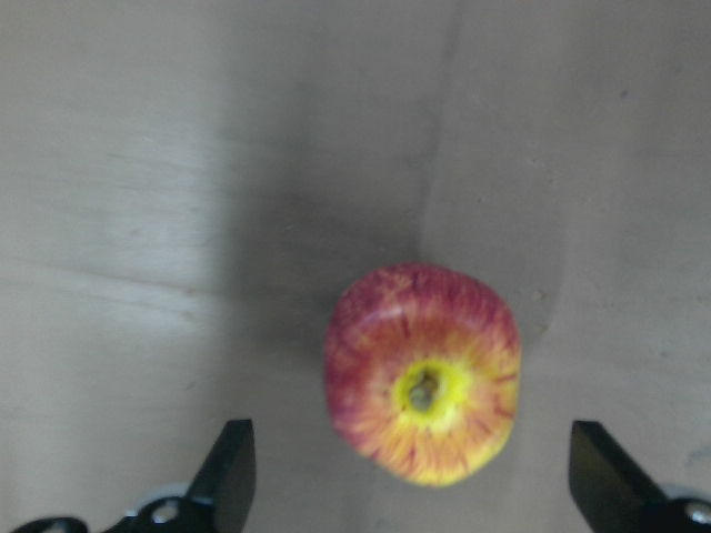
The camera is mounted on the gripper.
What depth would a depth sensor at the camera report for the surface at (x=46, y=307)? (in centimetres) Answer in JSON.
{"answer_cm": 26.0}

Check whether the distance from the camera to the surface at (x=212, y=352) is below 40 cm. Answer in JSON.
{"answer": true}

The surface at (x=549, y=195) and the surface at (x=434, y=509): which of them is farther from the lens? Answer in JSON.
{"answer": "surface at (x=434, y=509)"}

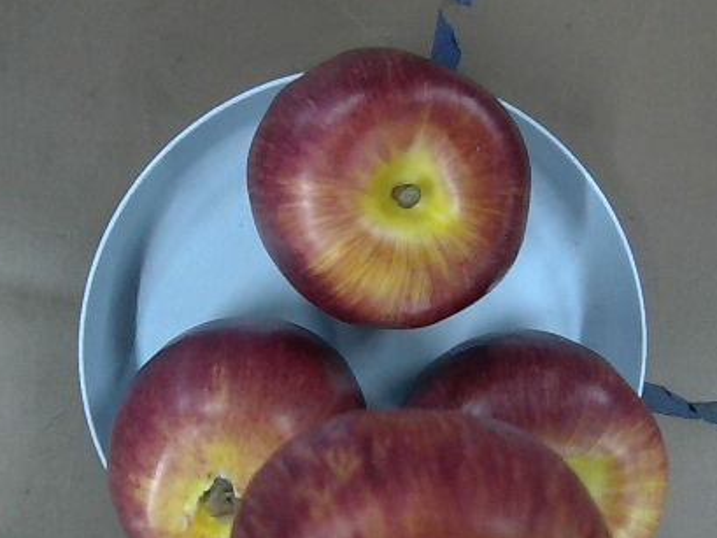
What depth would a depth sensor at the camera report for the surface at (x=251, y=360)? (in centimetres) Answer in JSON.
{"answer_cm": 22.2}

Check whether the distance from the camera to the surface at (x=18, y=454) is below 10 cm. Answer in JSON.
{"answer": false}

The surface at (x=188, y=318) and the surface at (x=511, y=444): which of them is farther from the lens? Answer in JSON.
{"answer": "surface at (x=188, y=318)"}

